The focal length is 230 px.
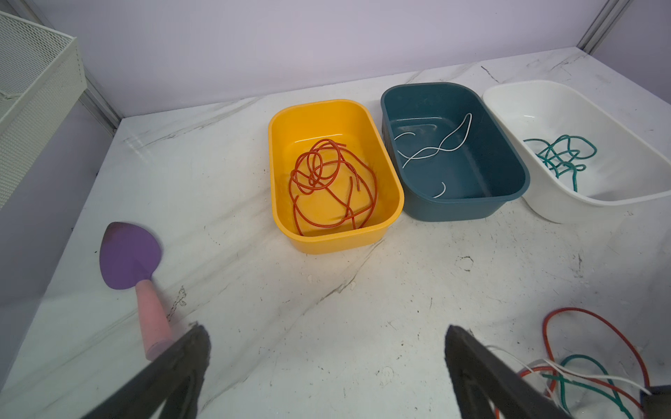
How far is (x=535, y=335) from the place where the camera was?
26.1 centimetres

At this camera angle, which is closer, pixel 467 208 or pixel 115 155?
pixel 467 208

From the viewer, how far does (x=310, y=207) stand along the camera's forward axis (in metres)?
0.360

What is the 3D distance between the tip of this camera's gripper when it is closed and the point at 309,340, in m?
0.197

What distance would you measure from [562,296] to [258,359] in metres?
0.362

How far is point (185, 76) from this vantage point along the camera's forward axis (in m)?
0.511

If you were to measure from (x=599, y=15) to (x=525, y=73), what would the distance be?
0.268 meters

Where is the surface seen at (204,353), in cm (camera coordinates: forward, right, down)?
(8.9, -4.7, 5.2)

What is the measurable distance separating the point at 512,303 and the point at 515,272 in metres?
0.040

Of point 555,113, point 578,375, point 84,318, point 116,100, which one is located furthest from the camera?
point 116,100

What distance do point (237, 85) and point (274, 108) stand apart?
0.389 feet

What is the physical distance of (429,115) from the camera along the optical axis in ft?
1.492

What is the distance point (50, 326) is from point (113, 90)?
17.57 inches

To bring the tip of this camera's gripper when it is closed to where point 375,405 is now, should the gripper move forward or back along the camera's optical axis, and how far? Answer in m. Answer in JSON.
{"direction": "forward", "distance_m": 0.140}

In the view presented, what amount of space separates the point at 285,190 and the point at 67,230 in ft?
1.169

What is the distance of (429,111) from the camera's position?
17.77 inches

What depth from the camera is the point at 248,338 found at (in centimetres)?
27.1

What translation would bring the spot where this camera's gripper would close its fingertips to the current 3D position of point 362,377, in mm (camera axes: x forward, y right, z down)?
(153, 36, 116)

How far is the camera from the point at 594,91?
49.9 cm

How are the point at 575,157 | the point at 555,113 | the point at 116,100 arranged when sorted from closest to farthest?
the point at 575,157
the point at 555,113
the point at 116,100

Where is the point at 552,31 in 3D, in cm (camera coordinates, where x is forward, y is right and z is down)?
(59.3, 56.1, -41.1)

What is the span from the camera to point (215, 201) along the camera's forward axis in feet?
1.246

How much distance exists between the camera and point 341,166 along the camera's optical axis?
1.329 ft

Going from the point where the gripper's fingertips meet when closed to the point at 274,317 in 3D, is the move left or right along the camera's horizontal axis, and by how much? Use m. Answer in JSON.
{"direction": "left", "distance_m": 0.065}

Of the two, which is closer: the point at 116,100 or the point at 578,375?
the point at 578,375

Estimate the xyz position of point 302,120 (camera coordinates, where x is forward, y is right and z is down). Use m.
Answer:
(0.414, -0.047, -0.140)

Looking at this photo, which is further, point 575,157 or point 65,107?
point 575,157
